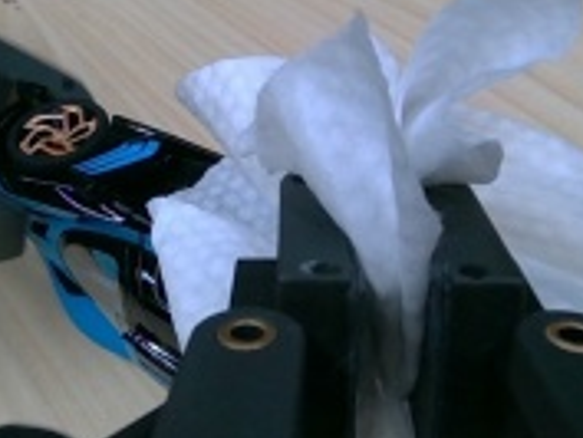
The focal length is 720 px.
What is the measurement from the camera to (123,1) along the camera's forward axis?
30.4cm

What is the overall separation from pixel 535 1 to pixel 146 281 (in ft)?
0.306

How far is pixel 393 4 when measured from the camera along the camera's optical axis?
0.912ft

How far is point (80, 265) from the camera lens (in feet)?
0.538

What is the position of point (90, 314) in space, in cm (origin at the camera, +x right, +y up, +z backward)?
(-5.0, -2.4, -18.2)

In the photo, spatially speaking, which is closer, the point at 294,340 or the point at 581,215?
the point at 294,340

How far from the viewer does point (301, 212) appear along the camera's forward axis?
0.089 metres

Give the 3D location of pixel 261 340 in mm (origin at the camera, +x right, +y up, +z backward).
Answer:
(-3, -11, -67)

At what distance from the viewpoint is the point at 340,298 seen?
73mm

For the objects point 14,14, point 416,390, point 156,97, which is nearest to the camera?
point 416,390

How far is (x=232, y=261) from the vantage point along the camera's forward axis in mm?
98

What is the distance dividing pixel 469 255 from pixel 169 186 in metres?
0.086

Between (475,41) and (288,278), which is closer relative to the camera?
(288,278)

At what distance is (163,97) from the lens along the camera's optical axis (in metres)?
0.259

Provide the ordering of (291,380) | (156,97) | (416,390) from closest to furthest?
(291,380), (416,390), (156,97)

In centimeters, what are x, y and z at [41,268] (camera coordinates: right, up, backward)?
(-7.4, -1.4, -21.3)

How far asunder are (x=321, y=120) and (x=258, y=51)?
0.188m

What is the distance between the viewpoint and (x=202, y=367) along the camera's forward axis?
0.064m

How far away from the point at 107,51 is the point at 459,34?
8.35 inches

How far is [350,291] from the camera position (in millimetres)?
74

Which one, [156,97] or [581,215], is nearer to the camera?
[581,215]

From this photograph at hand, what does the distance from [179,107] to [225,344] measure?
19.7 centimetres

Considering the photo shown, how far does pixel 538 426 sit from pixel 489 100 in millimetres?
188
